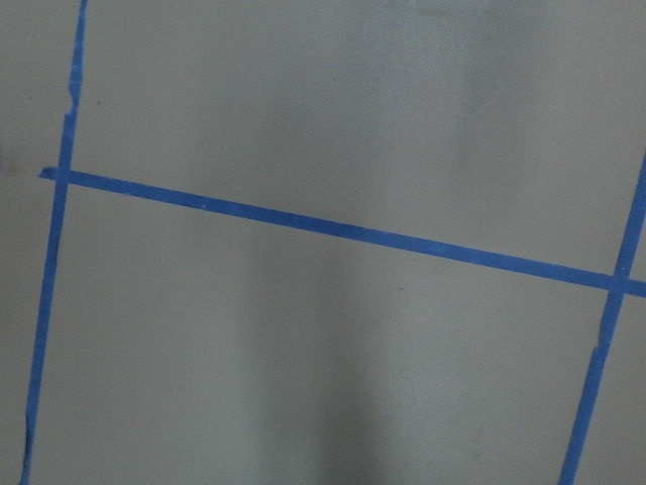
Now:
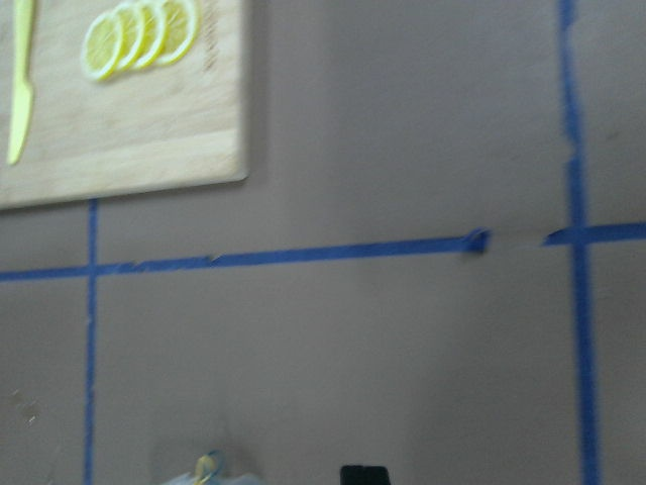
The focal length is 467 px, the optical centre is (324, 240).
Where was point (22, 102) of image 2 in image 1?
out of view
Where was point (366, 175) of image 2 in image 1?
out of view
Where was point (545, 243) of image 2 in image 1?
[39, 175]
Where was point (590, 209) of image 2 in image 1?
[73, 157]
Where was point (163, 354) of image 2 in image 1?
out of view
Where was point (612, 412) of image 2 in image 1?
[58, 310]
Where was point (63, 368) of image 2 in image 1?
out of view
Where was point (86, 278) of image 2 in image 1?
out of view
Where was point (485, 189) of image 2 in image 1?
[5, 118]
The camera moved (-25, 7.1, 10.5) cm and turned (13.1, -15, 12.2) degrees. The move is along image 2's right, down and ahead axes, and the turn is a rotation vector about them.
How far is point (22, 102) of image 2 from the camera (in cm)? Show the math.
Match in image 1: out of view, so can't triangulate
Estimated depth ≈ 45.0 cm
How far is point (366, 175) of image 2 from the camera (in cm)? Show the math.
Match in image 1: out of view, so can't triangulate
Estimated depth ≈ 33.4 cm
